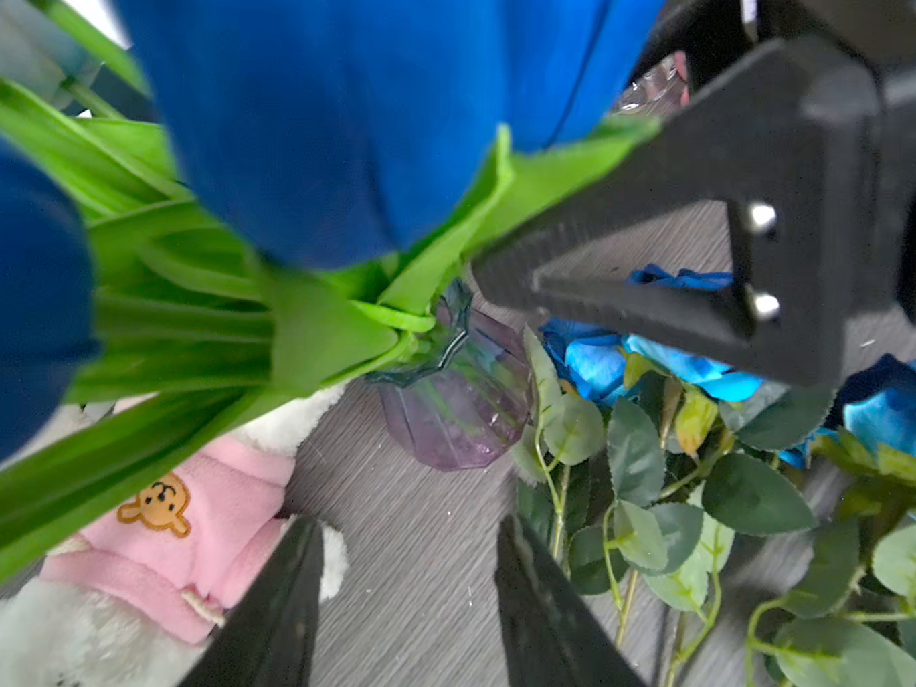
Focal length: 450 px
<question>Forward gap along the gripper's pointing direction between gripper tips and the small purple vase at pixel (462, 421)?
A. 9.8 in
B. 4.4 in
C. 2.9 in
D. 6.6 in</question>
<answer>B.</answer>
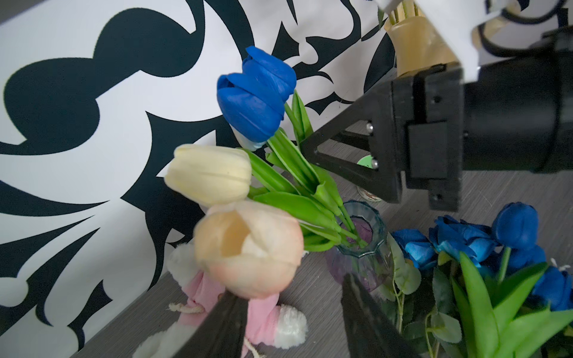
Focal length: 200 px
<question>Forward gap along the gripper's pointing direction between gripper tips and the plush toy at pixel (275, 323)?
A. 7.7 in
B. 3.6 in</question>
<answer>B.</answer>
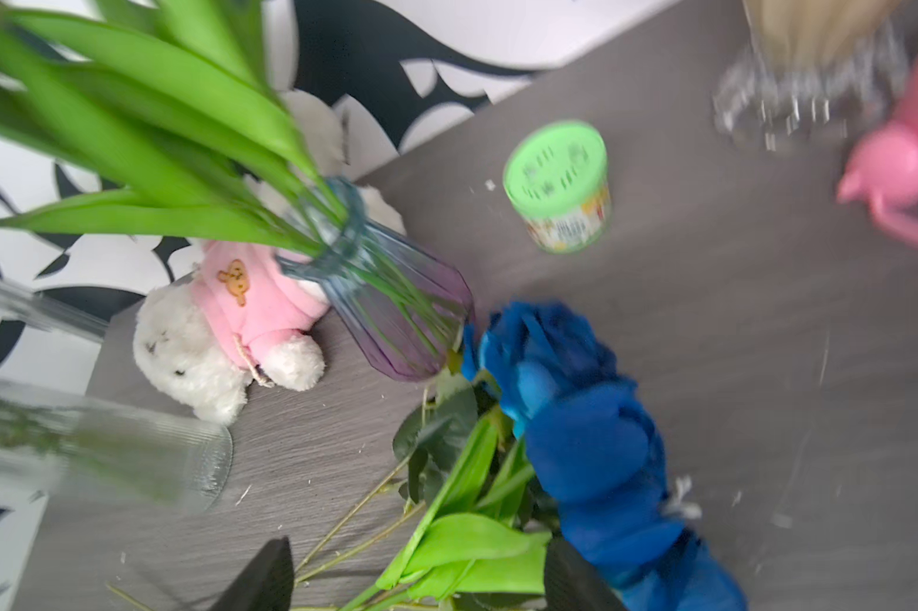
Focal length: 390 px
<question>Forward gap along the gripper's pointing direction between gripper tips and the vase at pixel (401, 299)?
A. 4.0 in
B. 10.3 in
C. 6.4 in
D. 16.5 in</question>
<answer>C.</answer>
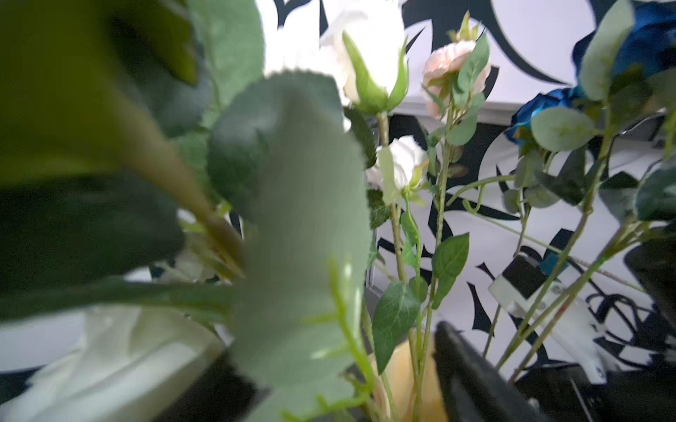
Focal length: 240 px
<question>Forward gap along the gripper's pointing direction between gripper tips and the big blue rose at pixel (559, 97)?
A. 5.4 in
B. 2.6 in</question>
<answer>A.</answer>
